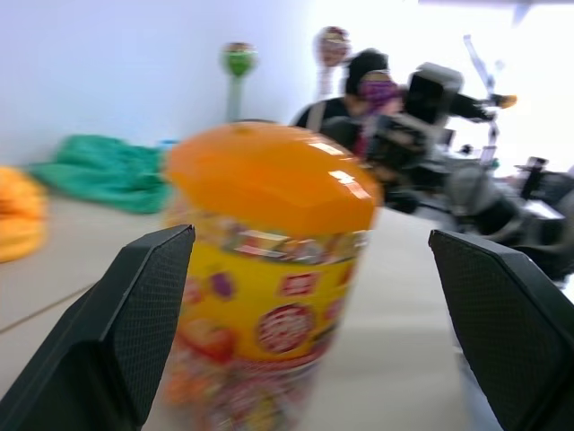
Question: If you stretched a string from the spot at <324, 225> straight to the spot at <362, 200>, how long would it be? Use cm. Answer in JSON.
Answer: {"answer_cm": 2.6}

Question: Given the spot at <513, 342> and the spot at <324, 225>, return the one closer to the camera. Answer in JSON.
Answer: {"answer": "spot at <513, 342>"}

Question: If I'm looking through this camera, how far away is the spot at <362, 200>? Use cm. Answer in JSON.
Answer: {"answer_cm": 18.1}

